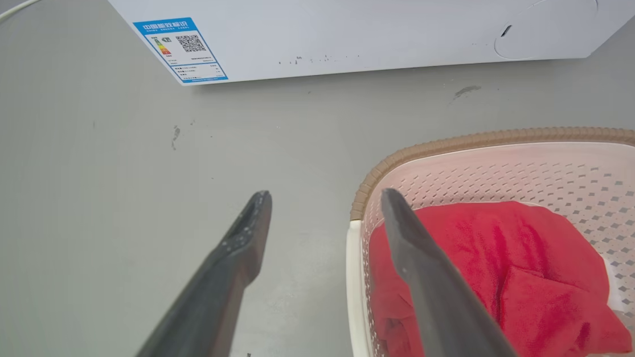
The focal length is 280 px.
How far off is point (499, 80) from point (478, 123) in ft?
0.29

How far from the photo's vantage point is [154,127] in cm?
49.8

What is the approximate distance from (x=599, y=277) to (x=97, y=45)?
0.92 m

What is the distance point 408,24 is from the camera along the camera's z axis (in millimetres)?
339

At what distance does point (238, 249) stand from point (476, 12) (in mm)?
386

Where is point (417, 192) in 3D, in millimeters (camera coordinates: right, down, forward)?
(109, 15, 299)

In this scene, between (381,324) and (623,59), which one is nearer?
(381,324)

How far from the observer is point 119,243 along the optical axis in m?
0.43

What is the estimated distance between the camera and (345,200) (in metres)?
0.40

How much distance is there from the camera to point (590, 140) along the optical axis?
23.0 centimetres

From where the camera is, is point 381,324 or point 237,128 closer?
point 381,324

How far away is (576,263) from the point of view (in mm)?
280

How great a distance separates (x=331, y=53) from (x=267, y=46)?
0.288 ft

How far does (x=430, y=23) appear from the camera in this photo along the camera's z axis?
336 millimetres

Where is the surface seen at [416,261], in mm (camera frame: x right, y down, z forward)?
(26, 22, 71)

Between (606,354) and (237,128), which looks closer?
(606,354)

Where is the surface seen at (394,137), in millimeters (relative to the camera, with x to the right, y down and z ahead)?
(119, -64, 426)

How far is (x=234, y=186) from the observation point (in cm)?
43.8

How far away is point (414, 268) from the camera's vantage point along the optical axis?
71mm

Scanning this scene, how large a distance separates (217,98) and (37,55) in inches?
18.55

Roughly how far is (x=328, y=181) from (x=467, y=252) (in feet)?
0.67
